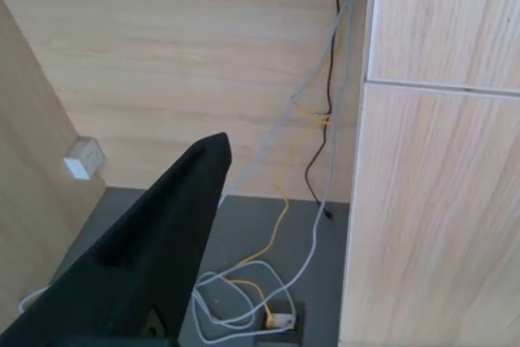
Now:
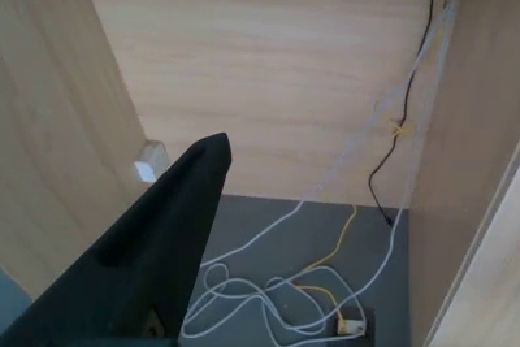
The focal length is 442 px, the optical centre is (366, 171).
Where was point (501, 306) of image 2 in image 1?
[394, 295]
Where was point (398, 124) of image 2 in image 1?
[325, 116]
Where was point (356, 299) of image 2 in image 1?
[287, 293]
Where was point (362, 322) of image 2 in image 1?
[291, 316]
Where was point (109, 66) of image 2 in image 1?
[25, 61]
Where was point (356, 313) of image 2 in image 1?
[286, 307]
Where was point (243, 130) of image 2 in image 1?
[174, 125]
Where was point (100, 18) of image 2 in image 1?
[11, 11]
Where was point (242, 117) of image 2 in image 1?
[171, 112]
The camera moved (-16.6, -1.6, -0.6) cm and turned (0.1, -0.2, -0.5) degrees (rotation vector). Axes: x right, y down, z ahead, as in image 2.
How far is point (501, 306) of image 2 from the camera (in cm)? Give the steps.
In image 1: (394, 295)
Lens distortion: small
Without the rotation = (394, 295) rotated by (-0.1, 0.2, 0.5) degrees = (394, 296)
Disparity in x = 394 - 501 = -107 px
Pixels from centre = 394 - 366 = 28 px
Depth = (focal length × move right - pixels from centre × move ahead) / disparity = (442 × (-16.6) - 28 × (-0.6)) / (-107) = (-7337.2 - (-16.8)) / (-107) = -7320.4 / (-107) = 68.4 cm
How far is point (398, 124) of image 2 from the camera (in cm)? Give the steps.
In image 1: (325, 116)
Lens distortion: small
Without the rotation = (325, 116) rotated by (-0.1, 0.2, 0.5) degrees = (327, 116)
Disparity in x = 327 - 398 = -71 px
Pixels from centre = 327 - 366 = -39 px
Depth = (focal length × move right - pixels from centre × move ahead) / disparity = (442 × (-16.6) - (-39) × (-0.6)) / (-71) = (-7337.2 - 23.4) / (-71) = -7360.6 / (-71) = 103.7 cm
